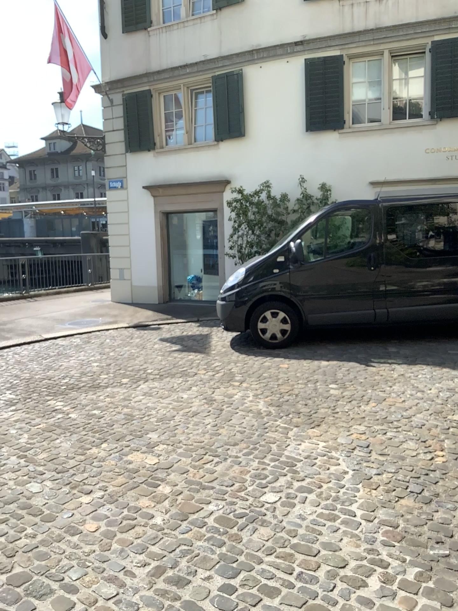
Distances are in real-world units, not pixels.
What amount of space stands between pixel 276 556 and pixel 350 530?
0.43 meters

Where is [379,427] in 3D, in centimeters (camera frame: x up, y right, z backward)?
(-93, 113, -385)

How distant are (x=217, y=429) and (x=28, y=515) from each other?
4.99 ft

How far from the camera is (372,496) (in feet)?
9.31

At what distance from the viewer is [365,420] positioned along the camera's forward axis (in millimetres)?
4004

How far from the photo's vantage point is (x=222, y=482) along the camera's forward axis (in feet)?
10.1

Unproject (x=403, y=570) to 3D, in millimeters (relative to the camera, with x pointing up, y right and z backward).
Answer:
(-1155, 750, -2211)

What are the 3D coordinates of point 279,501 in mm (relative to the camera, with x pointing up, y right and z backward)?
(-1095, 273, -2832)

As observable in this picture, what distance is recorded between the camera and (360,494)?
2871 mm

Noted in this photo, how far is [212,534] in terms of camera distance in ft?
8.32

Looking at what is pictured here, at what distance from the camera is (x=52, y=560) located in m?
2.40

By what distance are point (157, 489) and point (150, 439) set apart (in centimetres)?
81

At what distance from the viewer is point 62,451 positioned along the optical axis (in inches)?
146

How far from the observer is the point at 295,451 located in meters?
3.49

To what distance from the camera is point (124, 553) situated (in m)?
2.42
